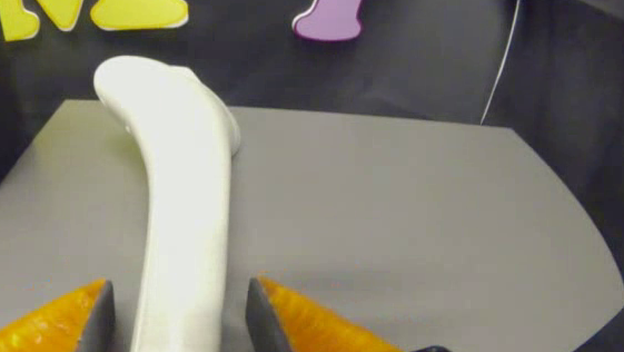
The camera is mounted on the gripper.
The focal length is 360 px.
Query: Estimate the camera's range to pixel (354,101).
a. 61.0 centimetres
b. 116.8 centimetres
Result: a
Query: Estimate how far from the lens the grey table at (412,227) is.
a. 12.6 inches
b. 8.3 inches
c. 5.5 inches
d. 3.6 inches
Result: b
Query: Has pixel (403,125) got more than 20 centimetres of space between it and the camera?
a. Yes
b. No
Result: a
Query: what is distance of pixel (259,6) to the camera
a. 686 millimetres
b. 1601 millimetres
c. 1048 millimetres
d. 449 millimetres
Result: d
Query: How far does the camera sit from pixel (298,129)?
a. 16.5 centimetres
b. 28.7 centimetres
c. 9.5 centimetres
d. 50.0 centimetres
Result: b
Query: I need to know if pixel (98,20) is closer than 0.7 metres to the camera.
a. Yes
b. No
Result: a
